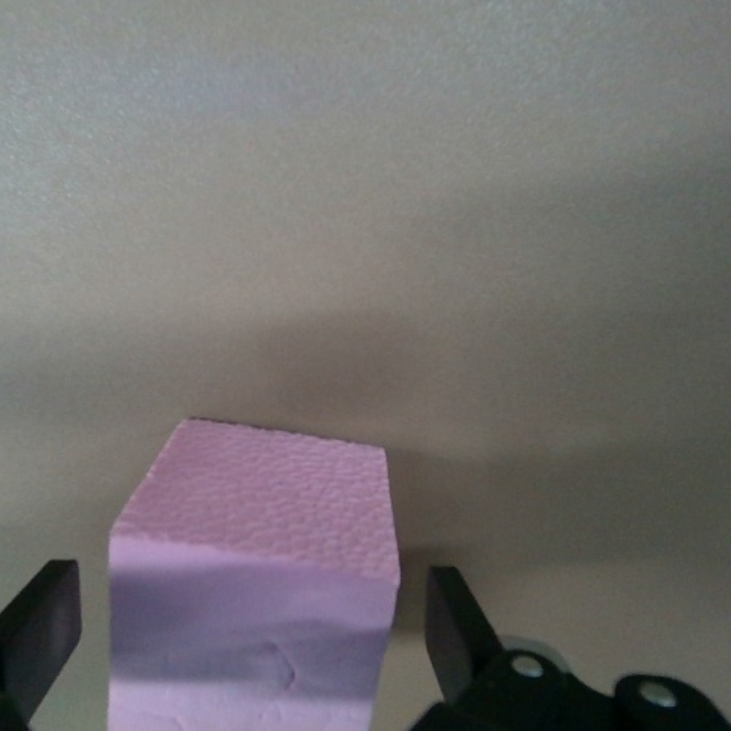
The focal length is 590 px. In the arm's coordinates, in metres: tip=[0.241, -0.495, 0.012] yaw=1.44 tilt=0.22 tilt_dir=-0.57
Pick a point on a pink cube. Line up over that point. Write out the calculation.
Pink cube: at (256, 594)
Spot straight below the gripper: (254, 595)
Error right in the image ≈ 0.008 m
Error up in the image ≈ 0.030 m
Image right, in the arm's axes = (cos(yaw), sin(yaw)) = (cos(1.44), sin(1.44)) = (0.130, 0.991)
Image up, in the arm's axes = (-sin(yaw), cos(yaw)) = (-0.991, 0.130)
Move = error right × image right + error up × image up = 0.008 × (0.130, 0.991) + 0.030 × (-0.991, 0.130) = (-0.029, 0.012) m
Target = tip + move = (0.241, -0.495) + (-0.029, 0.012) = (0.212, -0.483) m
Length of the move = √((-0.029)² + 0.012²) = 0.031 m
Lined up before moving (within 0.02 m)? 0.031 ≥ 0.02, so no
